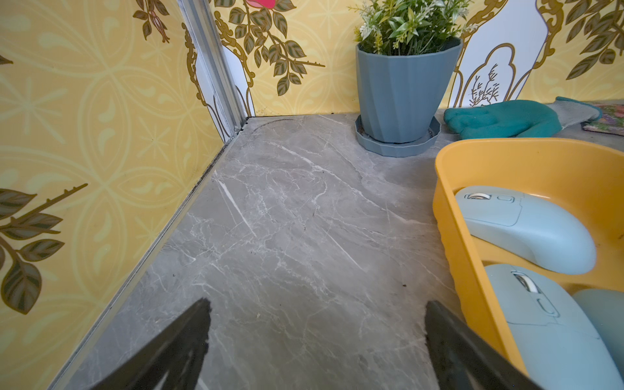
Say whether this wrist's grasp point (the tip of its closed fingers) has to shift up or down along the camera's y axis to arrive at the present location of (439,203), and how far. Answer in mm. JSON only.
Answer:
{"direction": "up", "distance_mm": 37}

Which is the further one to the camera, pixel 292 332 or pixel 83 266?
pixel 83 266

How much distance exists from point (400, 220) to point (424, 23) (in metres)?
0.207

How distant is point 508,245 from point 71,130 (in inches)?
17.71

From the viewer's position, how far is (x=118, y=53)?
10.88 inches

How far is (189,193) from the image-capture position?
0.399 m

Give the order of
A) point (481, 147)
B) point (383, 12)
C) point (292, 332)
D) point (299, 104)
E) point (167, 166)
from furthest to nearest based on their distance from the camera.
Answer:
point (299, 104), point (167, 166), point (383, 12), point (481, 147), point (292, 332)

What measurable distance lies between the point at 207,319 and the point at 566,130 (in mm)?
507

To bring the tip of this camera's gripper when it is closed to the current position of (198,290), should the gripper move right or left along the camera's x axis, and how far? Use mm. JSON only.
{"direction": "left", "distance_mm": 115}

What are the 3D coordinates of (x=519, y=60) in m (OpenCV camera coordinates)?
(0.365, -0.214, 0.387)

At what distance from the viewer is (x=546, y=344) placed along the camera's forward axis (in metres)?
0.128

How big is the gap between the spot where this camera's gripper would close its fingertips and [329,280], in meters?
0.119

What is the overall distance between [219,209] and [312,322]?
0.186 m

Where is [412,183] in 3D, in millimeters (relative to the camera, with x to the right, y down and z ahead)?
(131, -7, 288)

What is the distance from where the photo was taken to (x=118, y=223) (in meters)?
0.279

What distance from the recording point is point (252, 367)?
168mm

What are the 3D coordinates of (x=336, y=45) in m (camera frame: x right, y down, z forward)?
(0.043, -0.253, 0.408)

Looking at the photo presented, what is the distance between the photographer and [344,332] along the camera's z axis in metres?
0.178

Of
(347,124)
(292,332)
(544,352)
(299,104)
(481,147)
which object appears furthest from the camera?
(299,104)

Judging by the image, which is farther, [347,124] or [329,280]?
[347,124]

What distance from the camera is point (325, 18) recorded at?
386 mm

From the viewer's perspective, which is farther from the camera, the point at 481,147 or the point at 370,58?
the point at 370,58

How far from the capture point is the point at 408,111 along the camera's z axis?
29.4cm

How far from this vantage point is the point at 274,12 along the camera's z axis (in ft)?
1.283

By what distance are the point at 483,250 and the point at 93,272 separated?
42.3 centimetres

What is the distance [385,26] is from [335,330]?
1.026ft

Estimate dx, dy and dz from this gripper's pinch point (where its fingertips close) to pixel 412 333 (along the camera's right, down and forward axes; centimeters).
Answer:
(7.8, 5.6, 7.7)
